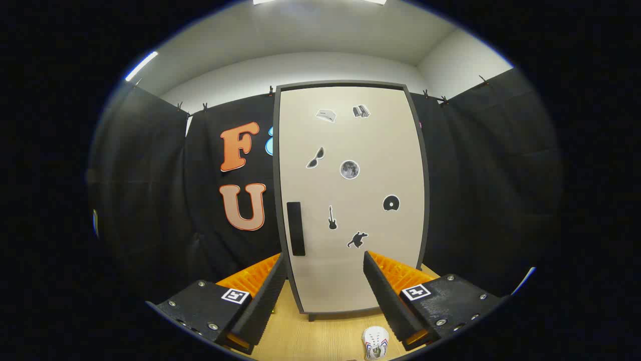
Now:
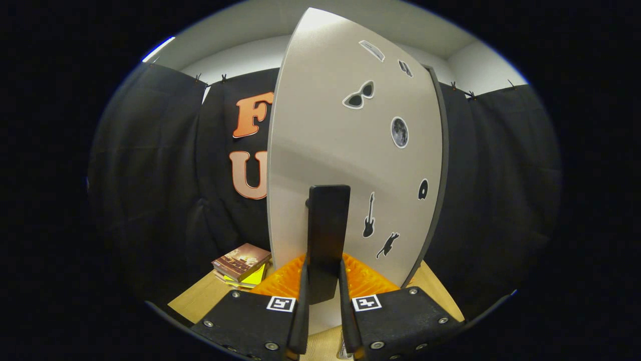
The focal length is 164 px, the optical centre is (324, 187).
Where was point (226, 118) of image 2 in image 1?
[212, 150]
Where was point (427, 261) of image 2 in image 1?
[428, 265]
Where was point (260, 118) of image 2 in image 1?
[246, 150]
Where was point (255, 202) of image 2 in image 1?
[251, 233]
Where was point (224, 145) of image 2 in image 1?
[213, 179]
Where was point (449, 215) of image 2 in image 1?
[438, 220]
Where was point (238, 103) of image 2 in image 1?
[222, 135]
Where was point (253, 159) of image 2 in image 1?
[243, 192]
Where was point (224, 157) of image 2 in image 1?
[214, 191]
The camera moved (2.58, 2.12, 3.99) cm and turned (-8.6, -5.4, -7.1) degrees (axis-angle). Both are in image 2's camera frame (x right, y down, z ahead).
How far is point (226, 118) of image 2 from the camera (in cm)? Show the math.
Same point in image 1: (212, 150)
Lens distortion: too large to triangulate
Depth by eye ≈ 76.7 cm
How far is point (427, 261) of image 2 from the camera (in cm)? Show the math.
Same point in image 1: (428, 265)
Lens distortion: too large to triangulate
Depth by eye ≈ 84.0 cm
